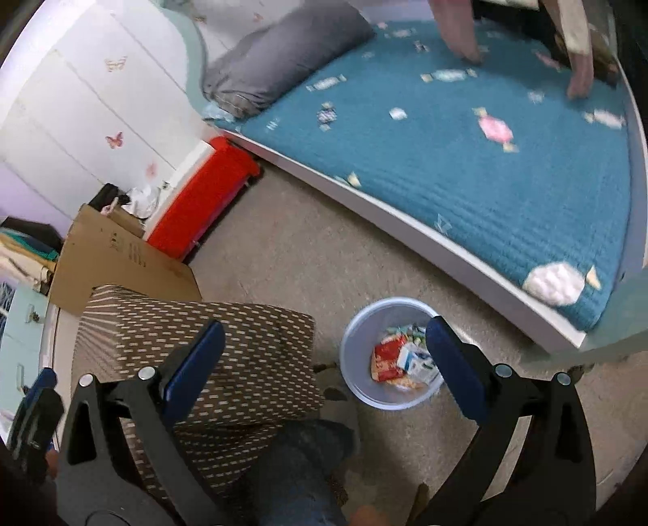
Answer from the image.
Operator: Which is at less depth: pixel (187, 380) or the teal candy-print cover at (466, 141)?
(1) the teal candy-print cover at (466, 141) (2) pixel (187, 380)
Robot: 2
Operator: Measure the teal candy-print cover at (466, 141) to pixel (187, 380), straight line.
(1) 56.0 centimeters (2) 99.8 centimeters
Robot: 1
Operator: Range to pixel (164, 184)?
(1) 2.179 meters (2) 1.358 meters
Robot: 2
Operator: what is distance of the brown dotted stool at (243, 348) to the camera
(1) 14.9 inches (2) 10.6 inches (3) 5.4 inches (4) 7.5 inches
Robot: 2
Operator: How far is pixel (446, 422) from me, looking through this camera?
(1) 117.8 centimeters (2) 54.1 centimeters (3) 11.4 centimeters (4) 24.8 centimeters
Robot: 2
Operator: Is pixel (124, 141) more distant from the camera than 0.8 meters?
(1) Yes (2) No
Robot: 1
